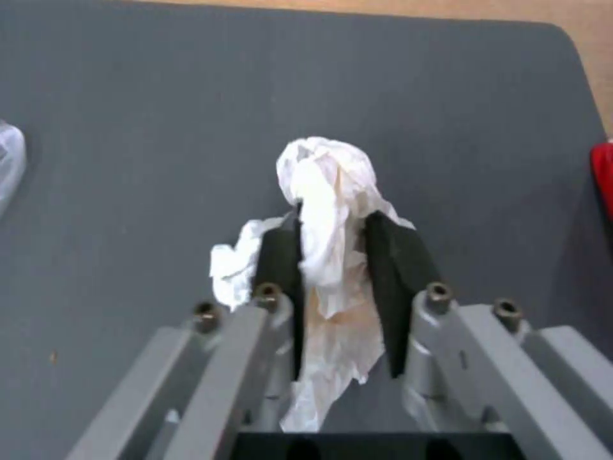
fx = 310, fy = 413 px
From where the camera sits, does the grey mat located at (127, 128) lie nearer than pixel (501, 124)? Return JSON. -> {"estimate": true}
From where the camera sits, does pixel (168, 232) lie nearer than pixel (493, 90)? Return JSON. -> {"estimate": true}
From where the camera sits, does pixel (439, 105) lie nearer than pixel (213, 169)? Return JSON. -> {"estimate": false}
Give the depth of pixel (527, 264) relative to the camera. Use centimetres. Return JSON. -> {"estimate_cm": 15.7}
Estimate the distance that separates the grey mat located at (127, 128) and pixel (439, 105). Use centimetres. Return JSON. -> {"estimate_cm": 16.1}
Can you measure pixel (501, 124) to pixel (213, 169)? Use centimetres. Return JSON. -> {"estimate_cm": 16.1}
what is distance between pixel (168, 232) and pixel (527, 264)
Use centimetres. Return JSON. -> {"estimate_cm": 17.4}
